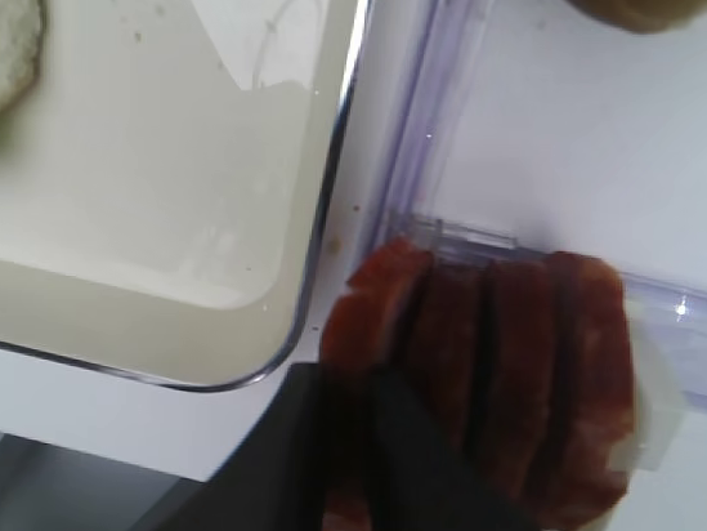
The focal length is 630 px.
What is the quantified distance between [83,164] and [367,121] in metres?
0.08

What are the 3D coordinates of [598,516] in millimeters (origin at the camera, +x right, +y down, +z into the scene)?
(46, 47, 121)

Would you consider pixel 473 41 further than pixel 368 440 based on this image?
Yes

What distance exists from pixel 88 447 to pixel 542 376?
0.16 meters

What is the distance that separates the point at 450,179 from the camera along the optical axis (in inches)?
6.32

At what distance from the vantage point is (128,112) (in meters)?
0.16

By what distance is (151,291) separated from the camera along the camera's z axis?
0.600ft

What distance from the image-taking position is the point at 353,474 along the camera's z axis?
0.10 m

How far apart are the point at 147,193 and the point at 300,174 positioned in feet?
0.14

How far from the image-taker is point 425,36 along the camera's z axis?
145 millimetres

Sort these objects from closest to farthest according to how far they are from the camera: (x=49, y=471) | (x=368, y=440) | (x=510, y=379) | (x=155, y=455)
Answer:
(x=368, y=440), (x=510, y=379), (x=155, y=455), (x=49, y=471)

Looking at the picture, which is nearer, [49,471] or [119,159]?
[119,159]

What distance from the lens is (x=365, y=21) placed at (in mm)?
130

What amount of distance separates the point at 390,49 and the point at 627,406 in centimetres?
9.2

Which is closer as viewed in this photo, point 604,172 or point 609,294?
point 609,294

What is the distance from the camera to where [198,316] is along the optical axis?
0.594 ft

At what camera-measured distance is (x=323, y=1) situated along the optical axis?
142 mm

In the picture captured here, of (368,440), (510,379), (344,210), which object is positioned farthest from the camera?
(344,210)

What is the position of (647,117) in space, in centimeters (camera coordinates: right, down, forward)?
(6.9, -3.5, 14.9)

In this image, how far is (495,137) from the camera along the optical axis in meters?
0.15

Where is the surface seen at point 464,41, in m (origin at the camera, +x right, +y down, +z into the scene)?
(0.026, -0.052, 0.145)

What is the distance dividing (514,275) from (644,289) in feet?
0.18

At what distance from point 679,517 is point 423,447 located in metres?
0.16
